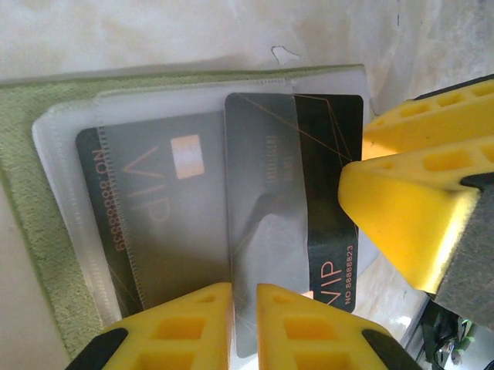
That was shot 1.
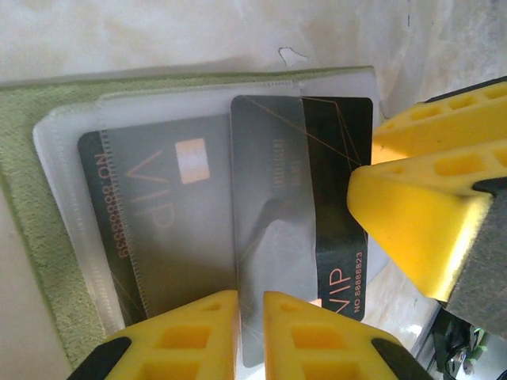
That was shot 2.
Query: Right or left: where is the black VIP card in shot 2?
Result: left
